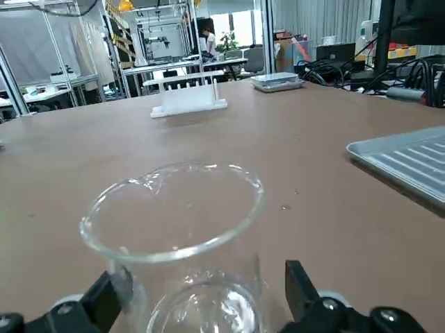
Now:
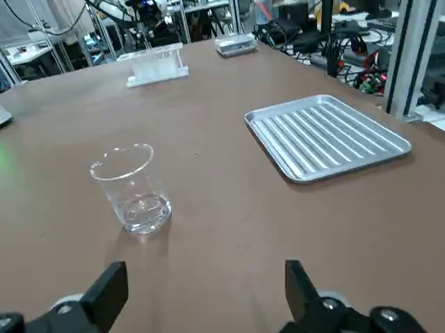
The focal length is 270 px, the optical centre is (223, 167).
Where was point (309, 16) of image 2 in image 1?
[357, 57]
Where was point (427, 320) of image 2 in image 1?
out of view
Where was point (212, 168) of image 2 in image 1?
[333, 236]
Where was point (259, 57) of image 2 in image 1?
[311, 92]
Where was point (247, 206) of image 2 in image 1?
out of view
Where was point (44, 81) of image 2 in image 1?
[53, 113]
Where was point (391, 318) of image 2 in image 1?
on the gripper
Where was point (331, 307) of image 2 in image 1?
on the gripper
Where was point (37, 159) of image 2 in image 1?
[9, 200]
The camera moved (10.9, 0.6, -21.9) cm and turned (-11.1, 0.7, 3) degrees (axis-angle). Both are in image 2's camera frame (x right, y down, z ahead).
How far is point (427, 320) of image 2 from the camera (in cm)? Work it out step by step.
Match in image 1: out of view, so can't triangulate
Depth by eye ≈ 22.0 cm
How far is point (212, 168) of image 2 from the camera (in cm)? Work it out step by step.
Match in image 1: (333, 236)
Lens distortion: small
Corrected for the turn = (333, 236) rotated by (11.1, -0.7, -3) degrees = (328, 177)
Disparity in x = 328 − 212 = 116 px
Pixels from centre = 328 − 223 = 105 px
Depth = (focal length × move right − pixels from centre × move ahead) ÷ disparity = (270 × 10.9 − 105 × (-21.9)) ÷ 116 = (2943 − (-2299.5)) ÷ 116 = 5242.5 ÷ 116 = 45.2 cm
